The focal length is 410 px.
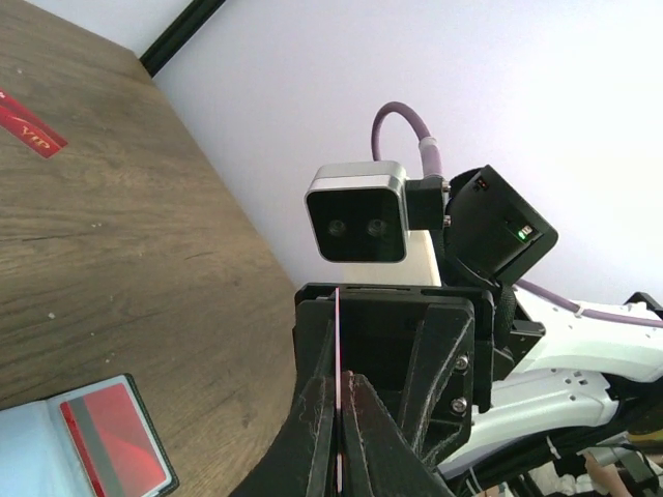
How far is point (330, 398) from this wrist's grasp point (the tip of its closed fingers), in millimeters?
16

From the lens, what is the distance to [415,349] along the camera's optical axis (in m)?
0.162

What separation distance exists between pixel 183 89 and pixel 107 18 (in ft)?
0.564

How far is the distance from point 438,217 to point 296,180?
2.021 feet

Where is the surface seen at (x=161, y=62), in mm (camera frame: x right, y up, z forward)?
(-357, 387, 821)

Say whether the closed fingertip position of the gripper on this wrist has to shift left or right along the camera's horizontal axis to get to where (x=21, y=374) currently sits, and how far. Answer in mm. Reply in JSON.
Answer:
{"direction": "left", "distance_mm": 225}

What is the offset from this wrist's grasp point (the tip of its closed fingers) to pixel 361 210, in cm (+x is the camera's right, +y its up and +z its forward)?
(1.1, 5.3, 8.4)

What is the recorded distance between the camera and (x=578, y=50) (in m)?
0.614

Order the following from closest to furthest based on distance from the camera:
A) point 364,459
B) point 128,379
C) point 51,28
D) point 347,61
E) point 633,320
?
point 364,459 < point 128,379 < point 633,320 < point 51,28 < point 347,61

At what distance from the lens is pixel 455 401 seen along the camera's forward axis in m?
0.177

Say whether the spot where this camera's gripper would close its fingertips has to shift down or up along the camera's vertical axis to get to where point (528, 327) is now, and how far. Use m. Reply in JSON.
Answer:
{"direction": "down", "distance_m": 0.022}

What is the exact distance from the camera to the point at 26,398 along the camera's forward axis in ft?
0.924

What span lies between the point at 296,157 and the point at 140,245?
0.381m

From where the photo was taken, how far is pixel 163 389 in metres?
0.376

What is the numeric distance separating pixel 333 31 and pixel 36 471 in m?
0.739

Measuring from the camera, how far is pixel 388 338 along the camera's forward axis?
19.5 cm

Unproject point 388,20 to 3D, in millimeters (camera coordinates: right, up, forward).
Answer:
(92, 401, 697)

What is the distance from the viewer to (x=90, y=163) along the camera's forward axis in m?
0.485

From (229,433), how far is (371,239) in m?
0.317

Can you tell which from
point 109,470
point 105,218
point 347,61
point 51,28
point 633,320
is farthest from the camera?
point 347,61

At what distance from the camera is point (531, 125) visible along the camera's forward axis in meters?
0.646

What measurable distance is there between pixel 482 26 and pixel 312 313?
65.6 cm

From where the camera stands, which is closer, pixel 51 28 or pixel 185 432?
pixel 185 432

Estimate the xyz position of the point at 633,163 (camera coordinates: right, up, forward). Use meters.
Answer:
(0.452, 0.135, 0.609)

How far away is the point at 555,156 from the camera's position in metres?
0.641

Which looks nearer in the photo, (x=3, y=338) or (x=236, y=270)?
(x=3, y=338)

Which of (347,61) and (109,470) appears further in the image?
(347,61)
